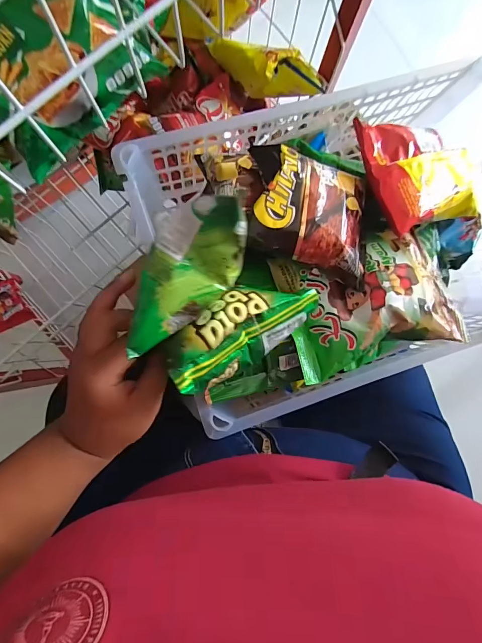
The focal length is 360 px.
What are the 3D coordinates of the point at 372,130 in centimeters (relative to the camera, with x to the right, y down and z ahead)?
(13.1, -19.1, 35.8)

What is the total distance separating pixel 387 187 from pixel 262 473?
0.295 metres

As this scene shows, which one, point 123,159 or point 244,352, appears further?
point 123,159

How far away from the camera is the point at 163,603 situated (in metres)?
0.163

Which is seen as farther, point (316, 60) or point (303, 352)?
point (316, 60)

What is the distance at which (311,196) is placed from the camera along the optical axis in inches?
13.16

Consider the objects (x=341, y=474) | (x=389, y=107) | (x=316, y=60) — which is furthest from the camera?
(x=316, y=60)

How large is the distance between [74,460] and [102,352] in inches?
3.51

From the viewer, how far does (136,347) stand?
0.801 feet

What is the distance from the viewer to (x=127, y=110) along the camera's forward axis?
529 mm

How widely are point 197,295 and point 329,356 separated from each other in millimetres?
167

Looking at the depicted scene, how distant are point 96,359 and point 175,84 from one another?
1.579ft

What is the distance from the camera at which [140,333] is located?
0.245m

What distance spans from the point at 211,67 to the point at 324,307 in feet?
1.425

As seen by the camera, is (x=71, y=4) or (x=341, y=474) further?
(x=341, y=474)

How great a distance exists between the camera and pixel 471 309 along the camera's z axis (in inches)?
20.80

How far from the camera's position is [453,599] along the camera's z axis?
0.157m

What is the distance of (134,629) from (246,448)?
198mm

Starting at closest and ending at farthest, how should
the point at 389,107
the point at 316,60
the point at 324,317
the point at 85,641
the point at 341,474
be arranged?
1. the point at 85,641
2. the point at 341,474
3. the point at 324,317
4. the point at 389,107
5. the point at 316,60

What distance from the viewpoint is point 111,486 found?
0.364 m

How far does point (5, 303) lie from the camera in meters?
0.587

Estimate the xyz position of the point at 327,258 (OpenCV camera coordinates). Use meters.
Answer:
(0.083, -0.060, 0.342)

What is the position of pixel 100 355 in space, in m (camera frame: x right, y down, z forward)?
(-0.106, 0.026, 0.270)
